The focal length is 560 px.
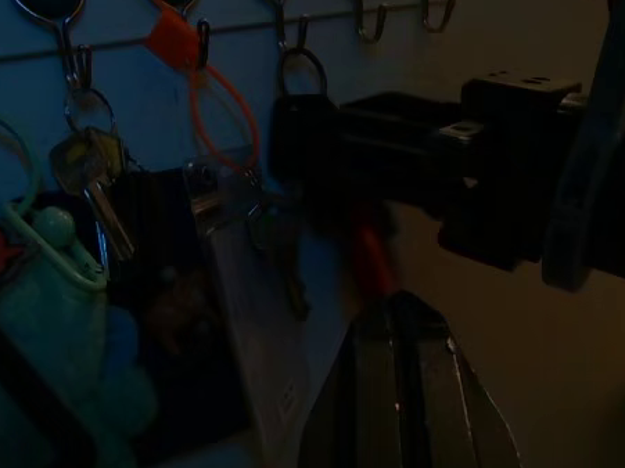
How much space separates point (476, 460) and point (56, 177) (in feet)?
0.532

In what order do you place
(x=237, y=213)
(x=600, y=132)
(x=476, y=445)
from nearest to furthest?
(x=476, y=445) → (x=600, y=132) → (x=237, y=213)

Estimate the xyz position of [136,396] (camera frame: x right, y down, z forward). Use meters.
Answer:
(-0.053, 0.049, 0.169)

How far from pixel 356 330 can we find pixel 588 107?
0.091 m

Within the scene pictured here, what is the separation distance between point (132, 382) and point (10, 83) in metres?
0.101

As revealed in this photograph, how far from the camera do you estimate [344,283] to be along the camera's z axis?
246mm

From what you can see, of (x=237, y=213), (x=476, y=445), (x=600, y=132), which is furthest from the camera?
(x=237, y=213)

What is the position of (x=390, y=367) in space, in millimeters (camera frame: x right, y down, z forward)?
(12, 20, 82)

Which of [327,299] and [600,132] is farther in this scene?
[327,299]

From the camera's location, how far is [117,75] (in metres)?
0.198

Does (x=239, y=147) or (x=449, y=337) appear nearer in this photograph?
(x=449, y=337)

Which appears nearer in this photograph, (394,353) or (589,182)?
(394,353)

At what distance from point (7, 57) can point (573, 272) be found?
7.24 inches

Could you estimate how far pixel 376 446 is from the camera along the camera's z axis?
0.233 ft

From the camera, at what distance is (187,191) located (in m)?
0.196

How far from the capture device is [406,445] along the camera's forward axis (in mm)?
71

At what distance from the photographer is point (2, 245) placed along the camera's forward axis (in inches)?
6.19

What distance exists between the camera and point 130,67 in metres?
0.200

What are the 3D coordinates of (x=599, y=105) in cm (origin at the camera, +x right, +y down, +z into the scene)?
(7.2, -3.2, 13.4)

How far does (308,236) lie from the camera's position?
9.26 inches

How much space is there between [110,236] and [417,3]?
7.05 inches

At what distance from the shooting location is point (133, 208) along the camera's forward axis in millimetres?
185

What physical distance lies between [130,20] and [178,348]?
0.115 m
